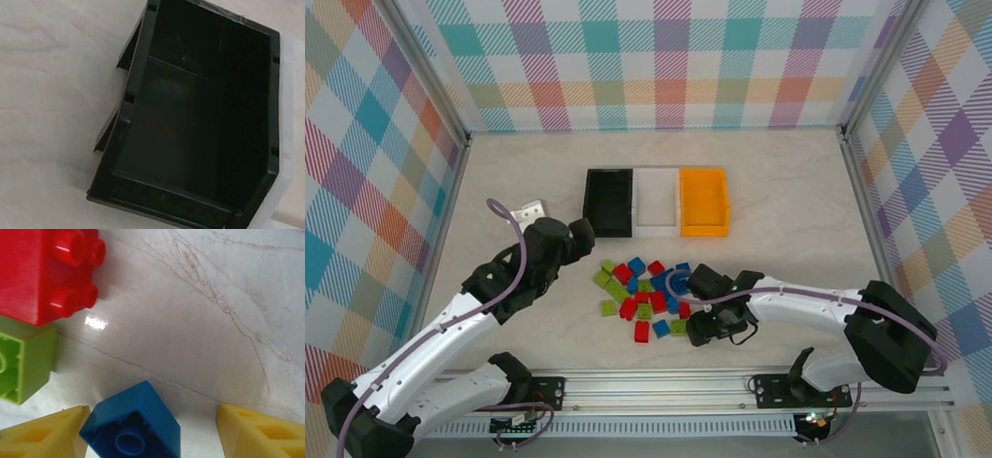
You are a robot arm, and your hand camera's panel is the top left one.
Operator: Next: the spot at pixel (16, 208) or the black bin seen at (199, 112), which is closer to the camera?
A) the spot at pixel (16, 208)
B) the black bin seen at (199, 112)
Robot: A) the spot at pixel (16, 208)
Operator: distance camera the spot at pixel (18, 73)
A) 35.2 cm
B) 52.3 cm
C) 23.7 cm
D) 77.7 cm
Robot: A) 35.2 cm
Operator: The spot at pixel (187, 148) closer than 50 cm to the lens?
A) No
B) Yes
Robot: B) Yes
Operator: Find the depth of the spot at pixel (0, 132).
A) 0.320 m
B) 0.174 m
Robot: A) 0.320 m
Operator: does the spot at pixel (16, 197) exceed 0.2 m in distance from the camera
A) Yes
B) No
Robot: A) Yes
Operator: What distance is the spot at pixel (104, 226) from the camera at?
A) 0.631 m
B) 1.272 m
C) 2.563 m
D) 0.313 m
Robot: D) 0.313 m
